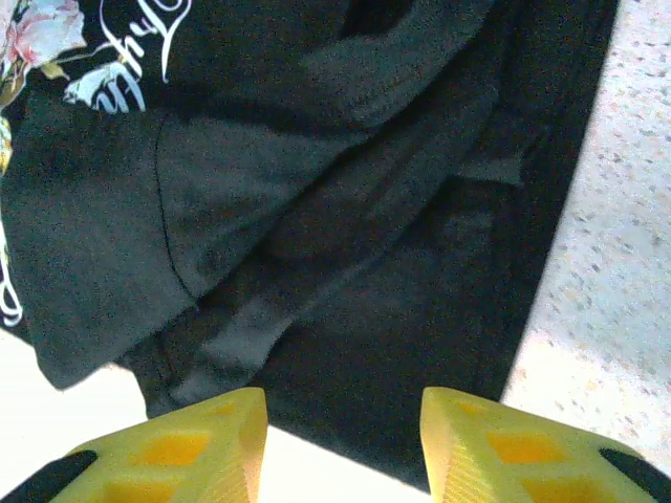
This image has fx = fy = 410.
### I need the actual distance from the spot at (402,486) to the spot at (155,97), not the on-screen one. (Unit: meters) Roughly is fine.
0.23

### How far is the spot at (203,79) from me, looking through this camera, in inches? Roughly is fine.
8

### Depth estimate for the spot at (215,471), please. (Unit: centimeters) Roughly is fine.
6

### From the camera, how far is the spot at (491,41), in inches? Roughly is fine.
6

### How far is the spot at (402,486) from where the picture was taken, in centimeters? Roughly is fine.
17

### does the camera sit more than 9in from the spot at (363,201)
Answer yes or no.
No

